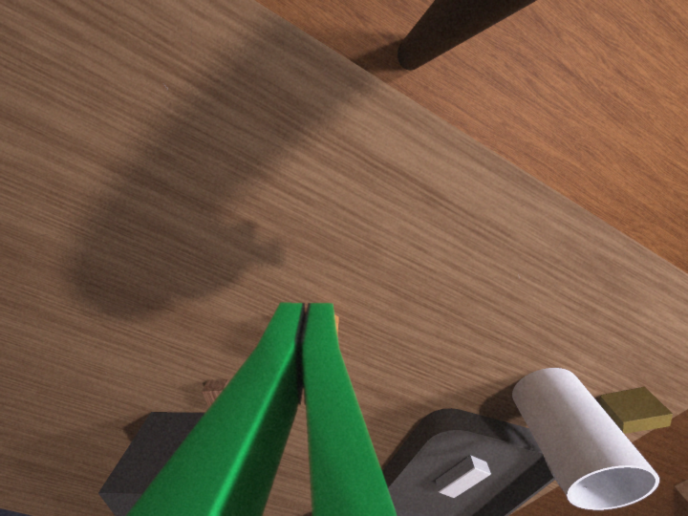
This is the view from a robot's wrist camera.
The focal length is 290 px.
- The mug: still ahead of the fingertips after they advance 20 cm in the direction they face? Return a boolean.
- false
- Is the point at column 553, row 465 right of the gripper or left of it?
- right
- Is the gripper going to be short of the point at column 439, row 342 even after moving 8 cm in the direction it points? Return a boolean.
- true
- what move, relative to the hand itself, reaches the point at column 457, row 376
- 15.1 cm right, then 22.4 cm down, then 19.3 cm forward
